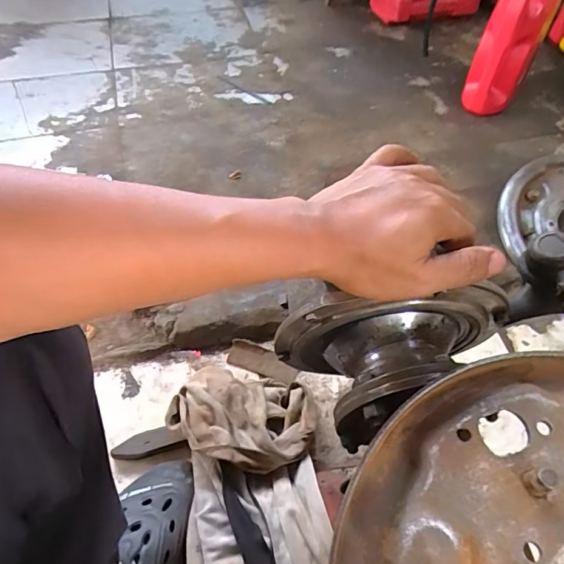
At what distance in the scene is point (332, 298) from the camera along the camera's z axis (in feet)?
1.101

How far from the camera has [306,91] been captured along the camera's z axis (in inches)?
41.45

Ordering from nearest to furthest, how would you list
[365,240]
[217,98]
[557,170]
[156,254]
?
[156,254]
[365,240]
[557,170]
[217,98]

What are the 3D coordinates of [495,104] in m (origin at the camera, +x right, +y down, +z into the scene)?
(0.461, -0.382, 0.983)

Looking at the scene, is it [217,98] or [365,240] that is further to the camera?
[217,98]

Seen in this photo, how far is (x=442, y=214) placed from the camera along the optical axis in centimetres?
27.6

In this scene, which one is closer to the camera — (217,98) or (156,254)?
(156,254)

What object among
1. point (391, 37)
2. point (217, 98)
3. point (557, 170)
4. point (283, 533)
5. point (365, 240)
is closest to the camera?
point (365, 240)

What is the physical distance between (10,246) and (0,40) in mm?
1212

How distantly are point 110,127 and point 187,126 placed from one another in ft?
0.557

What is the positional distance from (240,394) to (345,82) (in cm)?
82.4

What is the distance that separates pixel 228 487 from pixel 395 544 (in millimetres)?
316

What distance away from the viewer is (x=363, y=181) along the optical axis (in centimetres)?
29.9

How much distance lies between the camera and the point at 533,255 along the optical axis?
39.5 centimetres

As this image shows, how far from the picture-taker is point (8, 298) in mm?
208

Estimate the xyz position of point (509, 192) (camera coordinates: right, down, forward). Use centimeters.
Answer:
(40.2, -15.7, 80.0)

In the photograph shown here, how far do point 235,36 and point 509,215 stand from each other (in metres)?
0.826

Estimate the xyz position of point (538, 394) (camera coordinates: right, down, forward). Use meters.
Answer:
(0.164, 0.072, 0.286)

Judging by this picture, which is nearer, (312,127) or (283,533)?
(283,533)

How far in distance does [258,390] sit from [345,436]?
26.7 cm

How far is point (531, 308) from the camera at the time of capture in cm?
41.6

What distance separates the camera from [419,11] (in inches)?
42.72

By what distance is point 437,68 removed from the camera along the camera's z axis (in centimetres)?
109.5
